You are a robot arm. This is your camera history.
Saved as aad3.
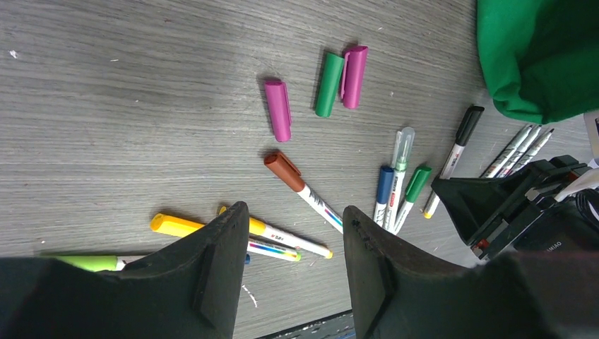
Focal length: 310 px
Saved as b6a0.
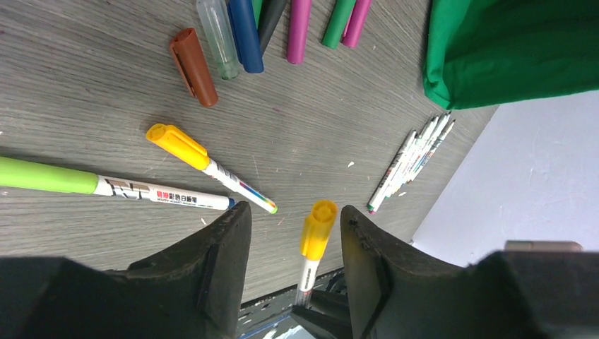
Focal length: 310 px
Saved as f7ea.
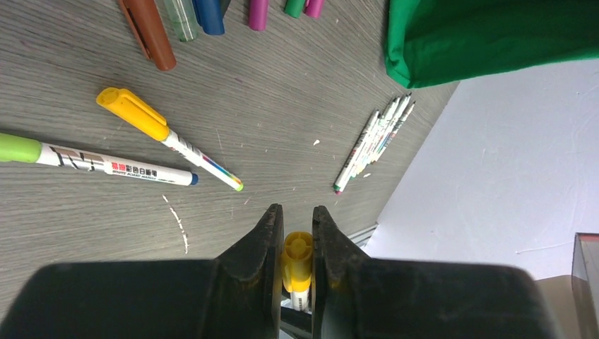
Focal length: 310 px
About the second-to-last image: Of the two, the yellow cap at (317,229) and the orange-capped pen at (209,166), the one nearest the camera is the yellow cap.
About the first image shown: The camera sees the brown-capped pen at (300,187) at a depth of 23.5 centimetres.
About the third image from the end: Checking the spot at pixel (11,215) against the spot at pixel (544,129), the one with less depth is the spot at pixel (11,215).
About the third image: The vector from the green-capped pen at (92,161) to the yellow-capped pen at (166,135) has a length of 4.1 centimetres.
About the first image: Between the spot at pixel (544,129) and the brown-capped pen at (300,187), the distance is 37.3 centimetres.
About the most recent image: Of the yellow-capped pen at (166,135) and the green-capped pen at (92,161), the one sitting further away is the yellow-capped pen.
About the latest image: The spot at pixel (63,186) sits 16.4 centimetres from the camera.
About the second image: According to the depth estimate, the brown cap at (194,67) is 15.5 centimetres from the camera.
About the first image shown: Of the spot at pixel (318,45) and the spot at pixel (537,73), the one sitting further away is the spot at pixel (537,73).
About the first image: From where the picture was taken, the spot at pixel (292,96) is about 20.0 centimetres away.
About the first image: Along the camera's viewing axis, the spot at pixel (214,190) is 21.3 centimetres out.
